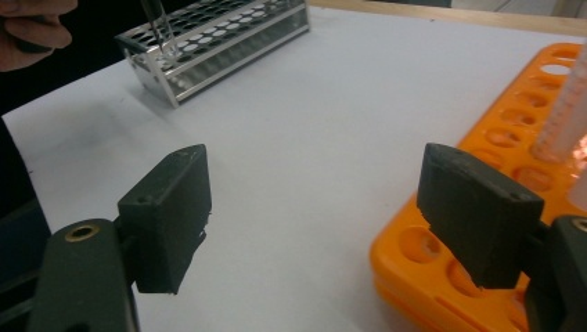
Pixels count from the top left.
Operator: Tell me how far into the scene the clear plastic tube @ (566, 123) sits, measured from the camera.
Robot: 14 centimeters or so.
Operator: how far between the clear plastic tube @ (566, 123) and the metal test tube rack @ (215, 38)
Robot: The distance is about 36 centimeters.
